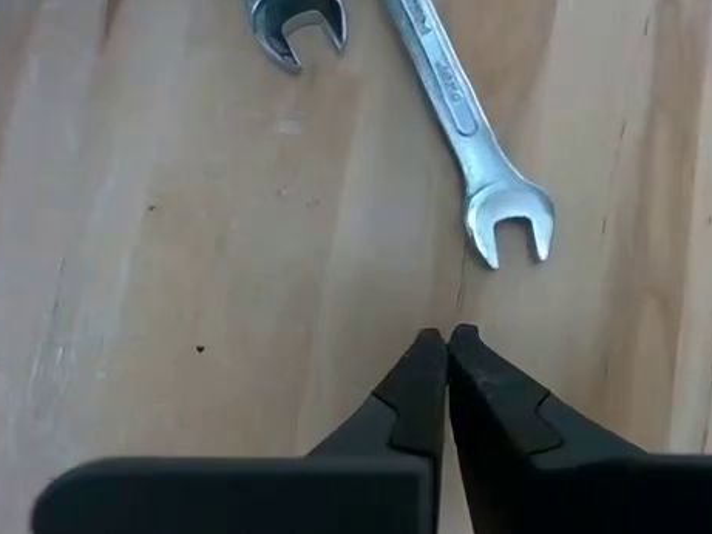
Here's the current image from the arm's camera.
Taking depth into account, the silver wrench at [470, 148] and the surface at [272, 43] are 2.1 inches apart.
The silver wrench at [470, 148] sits 4.7 inches from the camera.
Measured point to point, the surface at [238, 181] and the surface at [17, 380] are 2.5 inches apart.
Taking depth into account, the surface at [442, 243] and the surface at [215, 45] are 2.8 inches apart.
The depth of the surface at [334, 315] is 4.6 inches.
